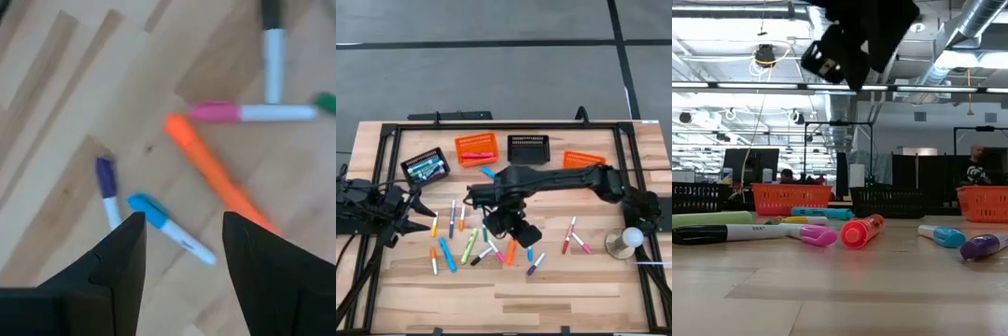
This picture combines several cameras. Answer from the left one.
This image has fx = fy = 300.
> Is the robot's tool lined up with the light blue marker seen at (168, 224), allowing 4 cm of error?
no
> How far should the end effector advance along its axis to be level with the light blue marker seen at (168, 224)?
roughly 0.12 m
